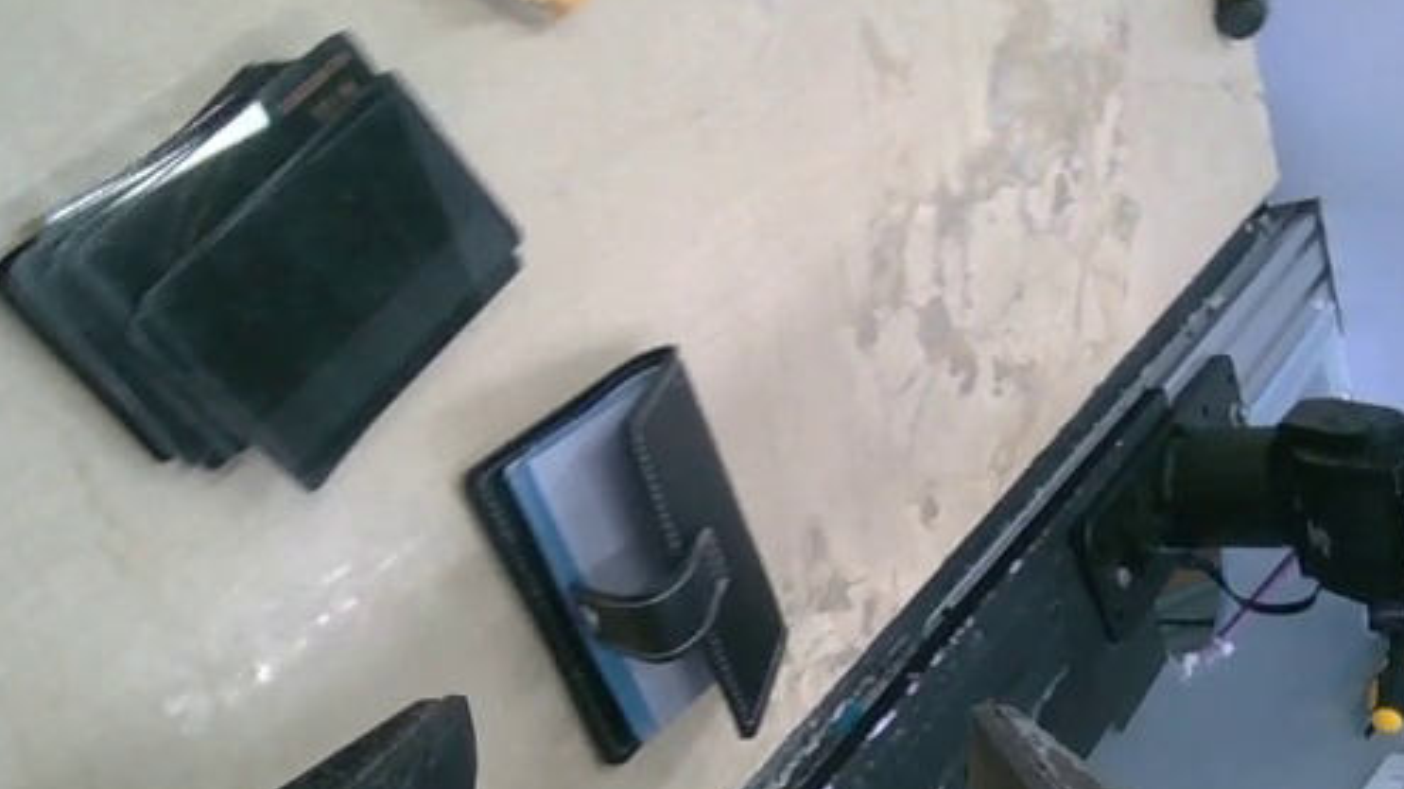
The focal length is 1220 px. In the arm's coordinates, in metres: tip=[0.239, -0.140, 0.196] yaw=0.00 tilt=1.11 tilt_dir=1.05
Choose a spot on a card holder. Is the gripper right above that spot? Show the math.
Card holder: pixel (605, 506)
Spot straight below the gripper: (150, 651)
Error right in the image ≈ 0.122 m
Error up in the image ≈ 0.040 m
Image right, in the arm's axes = (cos(yaw), sin(yaw)) = (cos(0.00), sin(0.00)) = (1.000, 0.000)
Image up, in the arm's axes = (-sin(yaw), cos(yaw)) = (0.000, 1.000)
Move = error right · image right + error up · image up = 0.122 · (1.000, 0.000) + 0.040 · (0.000, 1.000) = (0.122, 0.040) m
Target = tip + move = (0.239, -0.140) + (0.122, 0.040) = (0.361, -0.100) m
Distance to move = √(0.122² + 0.040²) = 0.128 m
Lined up (within 0.02 m)? 0.128 ≥ 0.02, so no
